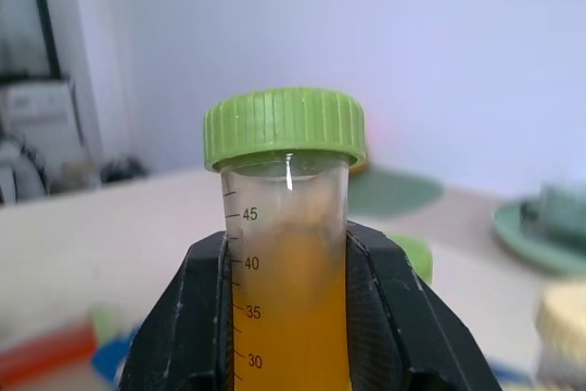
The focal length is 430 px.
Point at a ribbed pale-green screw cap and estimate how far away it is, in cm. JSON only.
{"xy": [294, 118], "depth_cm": 7.6}
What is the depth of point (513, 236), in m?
0.422
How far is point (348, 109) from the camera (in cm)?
8.3
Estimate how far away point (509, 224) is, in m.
0.451
